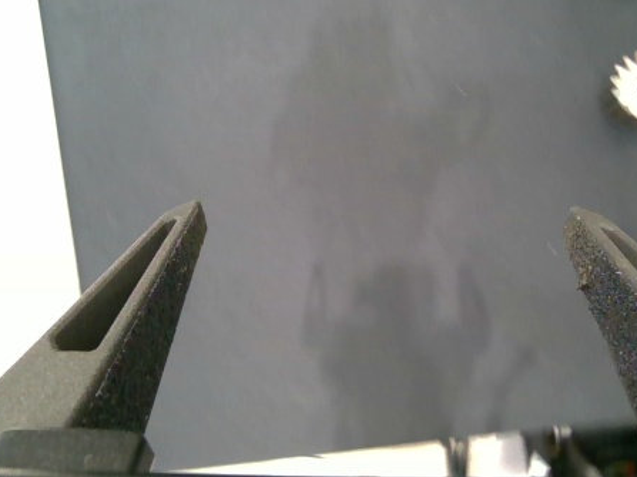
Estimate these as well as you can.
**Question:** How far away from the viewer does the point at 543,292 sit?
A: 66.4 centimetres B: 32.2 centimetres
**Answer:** B: 32.2 centimetres

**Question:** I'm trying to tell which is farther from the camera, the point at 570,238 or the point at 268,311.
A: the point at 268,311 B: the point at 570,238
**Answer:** A: the point at 268,311

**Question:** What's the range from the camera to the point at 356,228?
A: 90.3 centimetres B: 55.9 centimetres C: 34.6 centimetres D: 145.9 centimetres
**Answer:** C: 34.6 centimetres

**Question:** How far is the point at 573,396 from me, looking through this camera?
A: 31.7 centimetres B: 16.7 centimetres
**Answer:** A: 31.7 centimetres

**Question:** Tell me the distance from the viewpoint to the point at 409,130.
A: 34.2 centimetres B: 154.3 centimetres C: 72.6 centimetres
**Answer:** A: 34.2 centimetres

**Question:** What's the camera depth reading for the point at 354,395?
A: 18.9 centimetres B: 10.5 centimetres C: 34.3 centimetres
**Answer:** C: 34.3 centimetres

